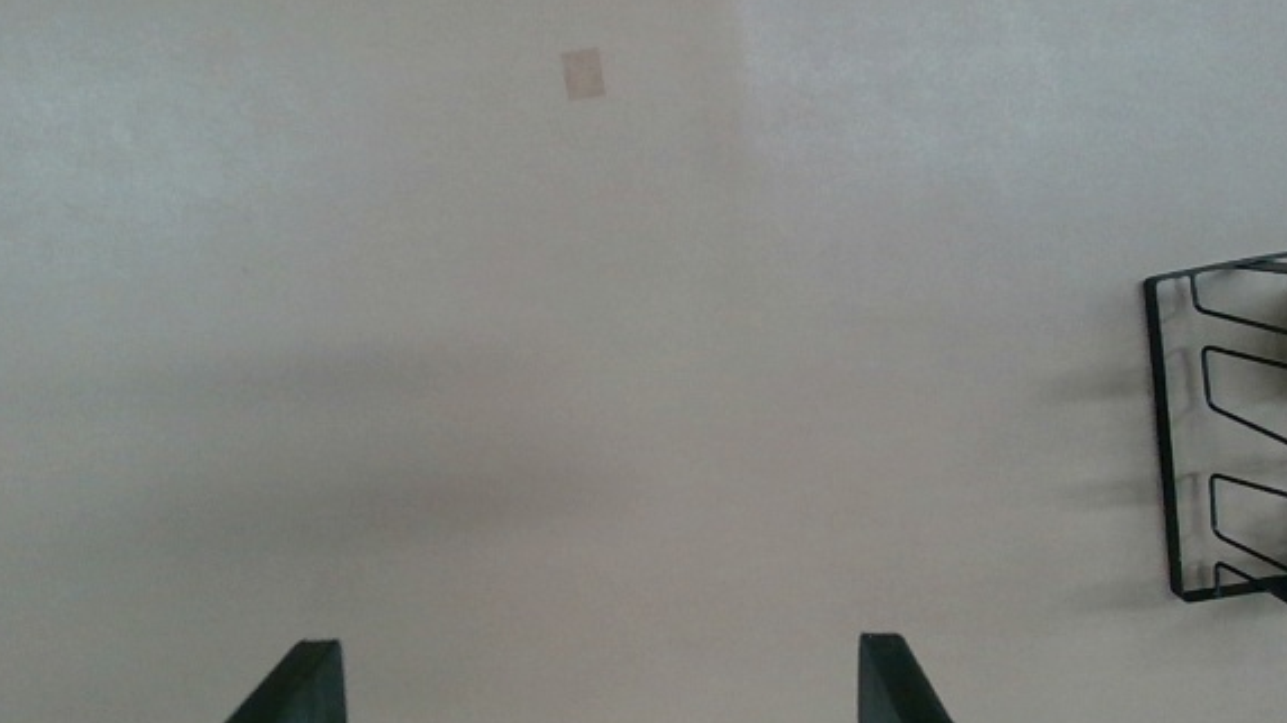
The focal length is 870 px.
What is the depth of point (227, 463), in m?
0.577
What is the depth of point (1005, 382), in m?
0.574
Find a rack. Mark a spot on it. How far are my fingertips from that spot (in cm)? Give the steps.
Where the fingertips would meet: at (606, 653), depth ≈ 16.4 cm
Rack: at (1265, 472), depth ≈ 58.3 cm
Forward = object depth - fingertip depth = 58.3 - 16.4 = 41.9 cm
Right of the fingertips ≈ 42.0 cm
Down from the fingertips ≈ 3.8 cm
Total distance = √(forward² + right² + down²) = √(41.9² + 42.0² + 3.8²) = 59.4 cm
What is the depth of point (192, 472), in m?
0.577
